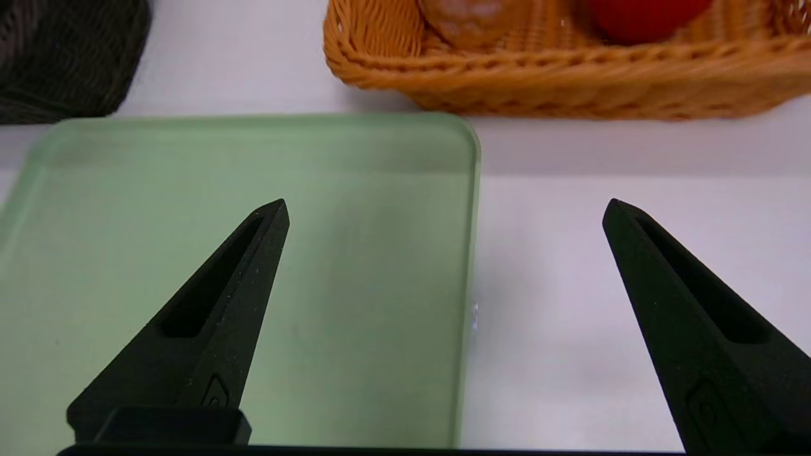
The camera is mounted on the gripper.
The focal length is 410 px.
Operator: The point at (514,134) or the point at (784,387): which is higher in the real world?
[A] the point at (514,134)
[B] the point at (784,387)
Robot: B
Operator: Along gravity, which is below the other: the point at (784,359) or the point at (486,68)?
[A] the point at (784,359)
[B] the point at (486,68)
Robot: B
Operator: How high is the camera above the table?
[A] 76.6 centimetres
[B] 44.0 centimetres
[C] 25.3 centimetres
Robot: C
